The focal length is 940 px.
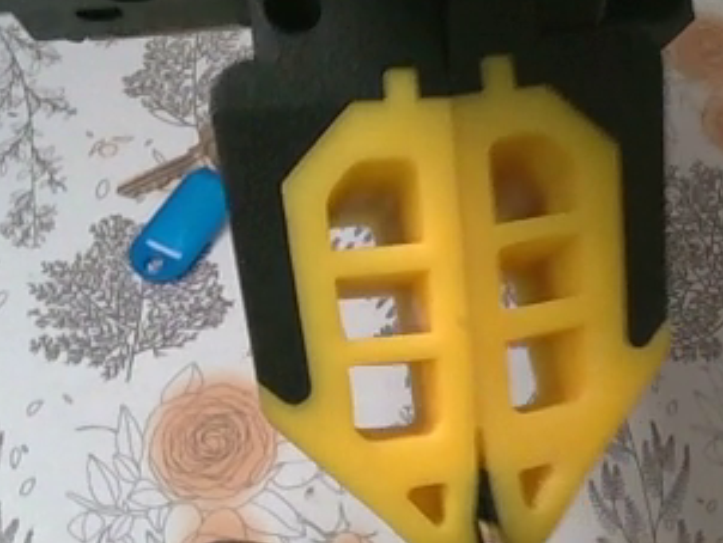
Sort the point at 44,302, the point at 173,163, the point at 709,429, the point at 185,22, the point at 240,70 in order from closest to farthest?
the point at 240,70
the point at 185,22
the point at 709,429
the point at 44,302
the point at 173,163

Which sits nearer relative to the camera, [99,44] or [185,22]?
[185,22]

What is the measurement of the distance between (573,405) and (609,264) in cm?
1.8

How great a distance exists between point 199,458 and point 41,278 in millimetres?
83

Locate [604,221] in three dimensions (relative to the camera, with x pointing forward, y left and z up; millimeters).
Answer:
(110, -29, 6)

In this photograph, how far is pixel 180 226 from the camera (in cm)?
32.9

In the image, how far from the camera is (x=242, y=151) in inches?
4.09

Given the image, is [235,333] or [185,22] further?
[235,333]

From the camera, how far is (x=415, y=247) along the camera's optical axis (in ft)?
0.355

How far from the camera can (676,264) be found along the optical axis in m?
0.329

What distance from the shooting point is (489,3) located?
0.339 ft

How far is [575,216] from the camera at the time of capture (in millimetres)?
110

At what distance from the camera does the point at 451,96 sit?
0.344 ft

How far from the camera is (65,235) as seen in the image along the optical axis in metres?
0.336

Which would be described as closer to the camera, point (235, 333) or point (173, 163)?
point (235, 333)

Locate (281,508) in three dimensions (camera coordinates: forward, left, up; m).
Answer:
(0.290, 0.024, -0.072)

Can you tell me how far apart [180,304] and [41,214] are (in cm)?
6.0

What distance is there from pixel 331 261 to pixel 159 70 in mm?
283

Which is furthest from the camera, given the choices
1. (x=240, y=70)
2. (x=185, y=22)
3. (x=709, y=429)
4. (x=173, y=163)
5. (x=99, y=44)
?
(x=99, y=44)

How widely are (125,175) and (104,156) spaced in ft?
0.038

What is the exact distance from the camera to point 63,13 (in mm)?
120

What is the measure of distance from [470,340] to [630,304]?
0.82 inches

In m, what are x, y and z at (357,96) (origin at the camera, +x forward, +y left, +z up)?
(0.104, 0.000, 0.019)
